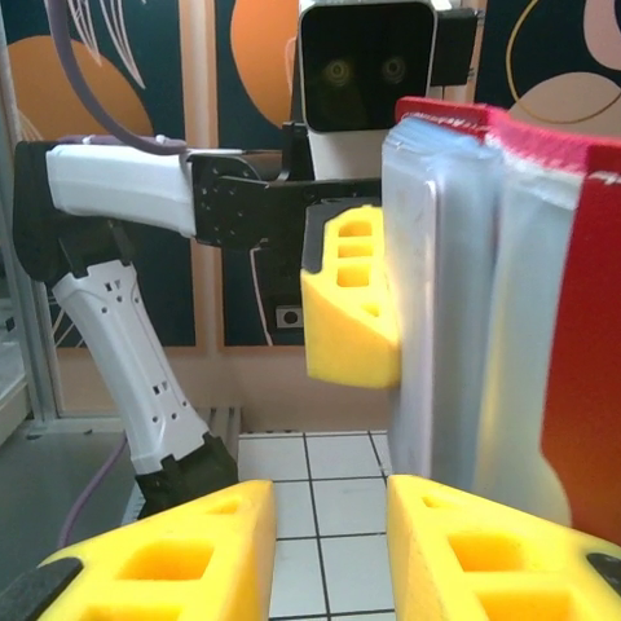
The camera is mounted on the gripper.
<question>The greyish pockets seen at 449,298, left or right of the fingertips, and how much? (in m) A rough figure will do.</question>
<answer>About 0.02 m right.</answer>
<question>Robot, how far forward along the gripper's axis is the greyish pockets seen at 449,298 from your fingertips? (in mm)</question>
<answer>Around 15 mm forward.</answer>
